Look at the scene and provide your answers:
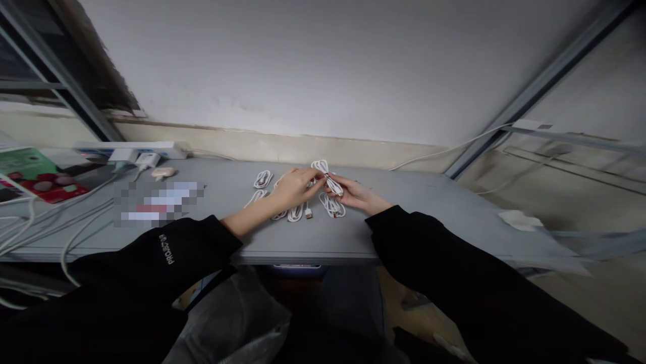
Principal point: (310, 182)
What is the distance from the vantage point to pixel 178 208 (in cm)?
34.9

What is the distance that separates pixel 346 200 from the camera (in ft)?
1.082

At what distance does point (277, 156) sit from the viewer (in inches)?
21.75

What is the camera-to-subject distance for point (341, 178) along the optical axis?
0.313 m

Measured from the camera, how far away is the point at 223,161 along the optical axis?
54.6 centimetres

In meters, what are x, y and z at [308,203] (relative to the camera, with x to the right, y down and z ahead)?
(-0.004, 0.062, 0.361)

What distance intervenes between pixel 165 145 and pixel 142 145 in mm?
53

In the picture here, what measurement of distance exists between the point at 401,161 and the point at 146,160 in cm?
79.7

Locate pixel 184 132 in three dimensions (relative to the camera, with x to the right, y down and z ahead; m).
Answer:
(-0.389, -0.203, 0.490)

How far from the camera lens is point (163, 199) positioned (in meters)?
0.329

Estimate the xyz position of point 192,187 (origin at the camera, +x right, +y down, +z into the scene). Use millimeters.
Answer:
(-278, 15, 375)

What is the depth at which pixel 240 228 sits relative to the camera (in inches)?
9.36

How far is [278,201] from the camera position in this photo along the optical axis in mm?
260

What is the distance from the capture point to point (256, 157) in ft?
1.831

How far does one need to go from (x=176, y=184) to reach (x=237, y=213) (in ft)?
0.706
